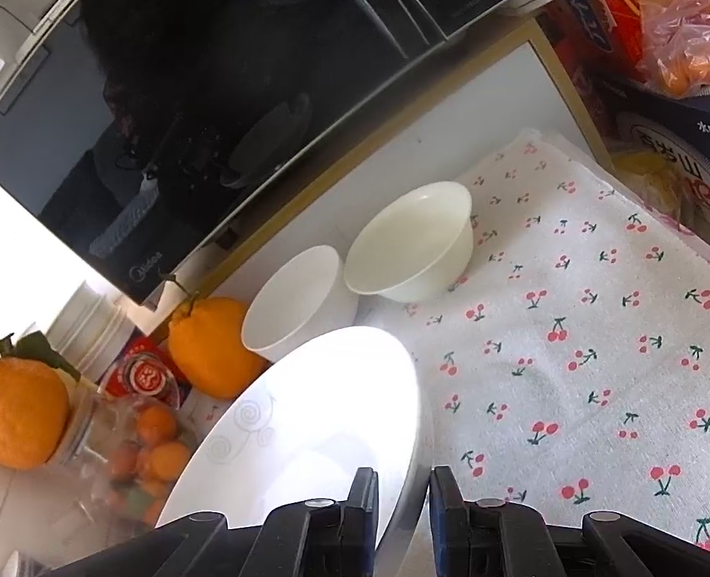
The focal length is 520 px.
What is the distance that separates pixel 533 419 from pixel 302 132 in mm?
301

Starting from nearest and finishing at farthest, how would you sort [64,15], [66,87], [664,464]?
[664,464]
[64,15]
[66,87]

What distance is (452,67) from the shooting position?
47.4 cm

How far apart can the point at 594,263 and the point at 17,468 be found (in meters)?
0.486

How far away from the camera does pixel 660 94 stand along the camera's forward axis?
1.686ft

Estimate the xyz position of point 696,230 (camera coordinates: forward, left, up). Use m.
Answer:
(0.628, -0.476, 0.096)

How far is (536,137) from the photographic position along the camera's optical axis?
0.436 meters

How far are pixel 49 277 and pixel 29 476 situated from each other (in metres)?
0.244

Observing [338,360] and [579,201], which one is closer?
[338,360]

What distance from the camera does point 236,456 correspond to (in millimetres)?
220

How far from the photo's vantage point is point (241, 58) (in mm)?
399

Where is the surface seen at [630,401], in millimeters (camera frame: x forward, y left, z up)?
(228, -135, -53)

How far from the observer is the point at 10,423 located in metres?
0.353

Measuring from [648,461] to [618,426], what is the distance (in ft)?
0.082

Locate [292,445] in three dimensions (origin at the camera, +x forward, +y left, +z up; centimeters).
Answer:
(20.9, 2.6, -6.4)

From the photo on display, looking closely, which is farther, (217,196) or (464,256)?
(217,196)

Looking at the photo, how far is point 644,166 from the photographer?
2.042 ft

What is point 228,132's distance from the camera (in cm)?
42.7

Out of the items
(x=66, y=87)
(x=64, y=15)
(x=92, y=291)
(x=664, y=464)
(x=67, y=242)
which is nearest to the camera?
(x=664, y=464)

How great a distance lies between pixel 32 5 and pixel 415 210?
42.7 centimetres

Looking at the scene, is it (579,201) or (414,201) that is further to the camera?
(414,201)

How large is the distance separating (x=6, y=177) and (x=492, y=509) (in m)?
0.488

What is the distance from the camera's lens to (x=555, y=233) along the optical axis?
35.3 cm
